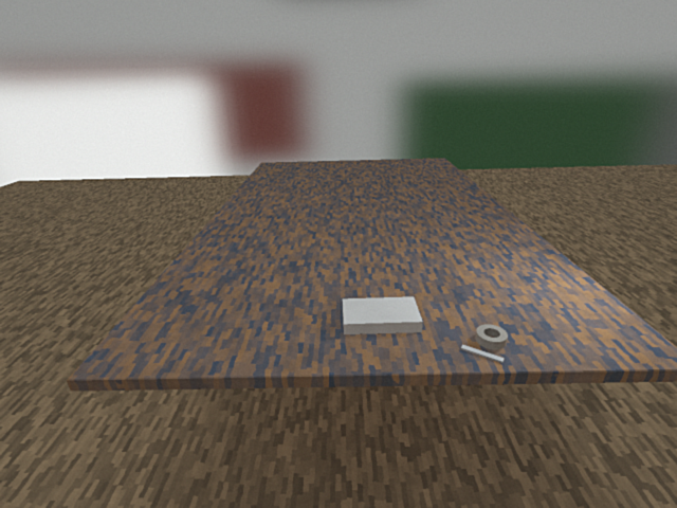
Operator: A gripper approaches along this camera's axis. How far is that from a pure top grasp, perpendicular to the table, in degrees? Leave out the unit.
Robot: 65
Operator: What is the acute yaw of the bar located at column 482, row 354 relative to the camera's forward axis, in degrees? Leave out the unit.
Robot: 56
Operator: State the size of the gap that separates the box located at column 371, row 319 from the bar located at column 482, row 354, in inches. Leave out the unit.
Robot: 3
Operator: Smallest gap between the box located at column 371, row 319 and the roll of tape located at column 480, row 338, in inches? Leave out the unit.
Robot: 4
